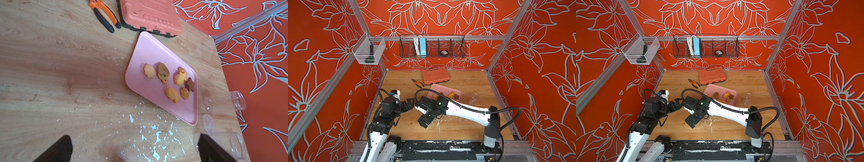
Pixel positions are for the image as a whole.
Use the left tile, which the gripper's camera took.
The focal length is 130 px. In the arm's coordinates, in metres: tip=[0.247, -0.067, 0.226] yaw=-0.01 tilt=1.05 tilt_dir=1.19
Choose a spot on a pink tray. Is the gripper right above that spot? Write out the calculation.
Pink tray: pixel (147, 49)
Going straight down, the gripper lands at: (75, 140)
Error right in the image ≈ 0.184 m
Error up in the image ≈ 0.264 m
Image right, in the arm's axes = (cos(yaw), sin(yaw)) = (cos(-0.01), sin(-0.01)) = (1.000, -0.010)
Image up, in the arm's axes = (-sin(yaw), cos(yaw)) = (0.010, 1.000)
Move = error right · image right + error up · image up = 0.184 · (1.000, -0.010) + 0.264 · (0.010, 1.000) = (0.187, 0.262) m
New position = tip + move = (0.247, -0.067) + (0.187, 0.262) = (0.434, 0.195) m
Length of the move = √(0.187² + 0.262²) = 0.322 m
Lined up (within 0.02 m)? 0.322 ≥ 0.02, so no
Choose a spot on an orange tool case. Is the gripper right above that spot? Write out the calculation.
Orange tool case: pixel (147, 3)
Going straight down, the gripper lands at: (75, 140)
Error right in the image ≈ 0.147 m
Error up in the image ≈ 0.397 m
Image right, in the arm's axes = (cos(yaw), sin(yaw)) = (cos(-0.01), sin(-0.01)) = (1.000, -0.010)
Image up, in the arm's axes = (-sin(yaw), cos(yaw)) = (0.010, 1.000)
Move = error right · image right + error up · image up = 0.147 · (1.000, -0.010) + 0.397 · (0.010, 1.000) = (0.151, 0.396) m
New position = tip + move = (0.247, -0.067) + (0.151, 0.396) = (0.398, 0.329) m
Length of the move = √(0.151² + 0.396²) = 0.424 m
Lined up (within 0.02 m)? 0.424 ≥ 0.02, so no
